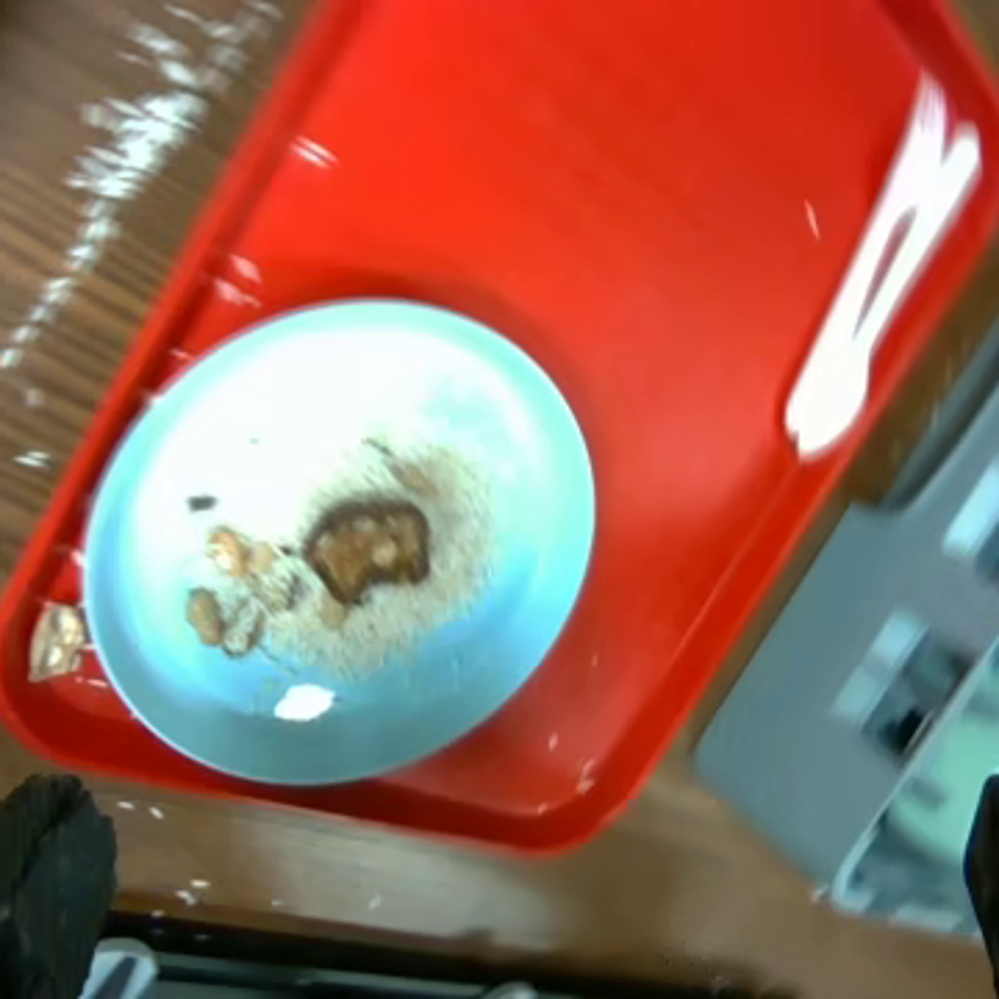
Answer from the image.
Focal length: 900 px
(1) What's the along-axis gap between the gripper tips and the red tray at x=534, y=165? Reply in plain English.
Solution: Projected onto the approach axis, the distance from the fingertips to the red tray comes to 10.5 in.
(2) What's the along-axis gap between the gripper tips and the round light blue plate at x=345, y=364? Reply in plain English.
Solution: Projected onto the approach axis, the distance from the fingertips to the round light blue plate comes to 8.8 in.
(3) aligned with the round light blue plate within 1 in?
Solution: Nope
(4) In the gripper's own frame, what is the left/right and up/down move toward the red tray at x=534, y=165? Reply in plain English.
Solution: The alignment correction needed for the red tray at x=534, y=165 in the end effector's frame is 0.1 in to the left and 1.5 in up.
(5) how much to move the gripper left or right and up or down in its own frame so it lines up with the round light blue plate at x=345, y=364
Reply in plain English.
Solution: The sideways and vertical offset from the gripper's axis to the round light blue plate at x=345, y=364 is 2.6 in to the left and 0.8 in down.
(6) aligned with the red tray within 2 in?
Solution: Yep
